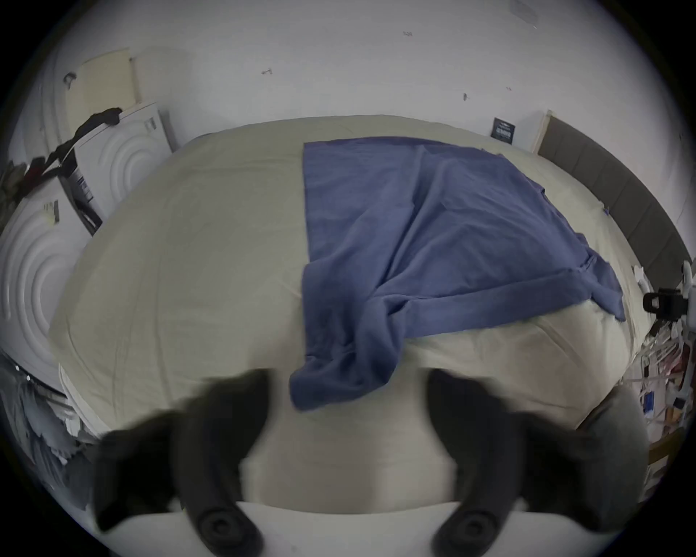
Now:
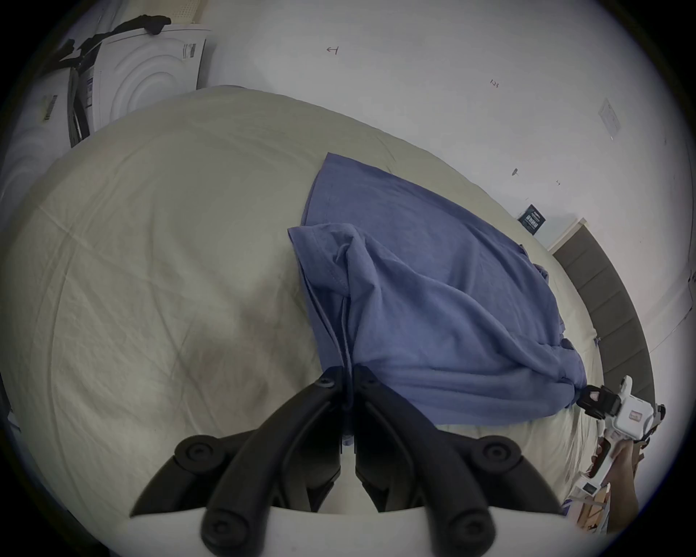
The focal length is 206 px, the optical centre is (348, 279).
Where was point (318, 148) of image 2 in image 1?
[295, 146]
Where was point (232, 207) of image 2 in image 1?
[262, 192]
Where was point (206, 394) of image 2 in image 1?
[282, 260]
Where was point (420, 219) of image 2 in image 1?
[380, 158]
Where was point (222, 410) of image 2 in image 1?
[292, 263]
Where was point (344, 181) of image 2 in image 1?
[320, 157]
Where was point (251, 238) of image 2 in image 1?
[281, 199]
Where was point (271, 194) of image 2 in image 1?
[281, 179]
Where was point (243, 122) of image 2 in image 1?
[234, 153]
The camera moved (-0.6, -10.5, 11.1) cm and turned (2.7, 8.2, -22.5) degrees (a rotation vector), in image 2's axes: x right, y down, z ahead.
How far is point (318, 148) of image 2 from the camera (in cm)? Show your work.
Same point in image 1: (295, 146)
Lens distortion: too large to triangulate
Depth by eye: about 29.7 cm
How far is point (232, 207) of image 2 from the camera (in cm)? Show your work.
Same point in image 1: (262, 192)
Lens distortion: too large to triangulate
Depth by eye: about 16.3 cm
